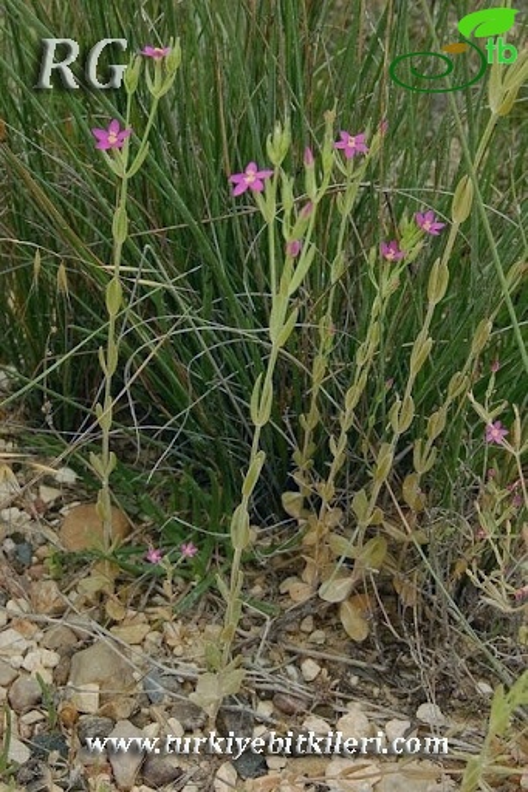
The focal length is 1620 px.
Q1. Check the photo: how much farther is the spot at pixel (172,378) than the small green plant @ (118,232)? Reply in plain English.
A1. Roughly 8.8 cm farther from the camera.

Q2. If you stretched a string from the pebble @ (101,669) straight to the spot at pixel (174,464), how long would it be? Reply in plain English.
A2. They're about 10.3 cm apart.

Q3. Give me the direct distance from the small green plant @ (118,232) to the spot at pixel (169,500). Reply in plain English.
A3. I get 14.9 cm.

Q4. From where this photo was taken, how far away is the pebble @ (101,669)? Reply in plain English.
A4. About 55.8 cm.

Q5. What is the distance between the camera and the spot at pixel (329,664)? Reply in plain English.
A5. About 56.6 cm.

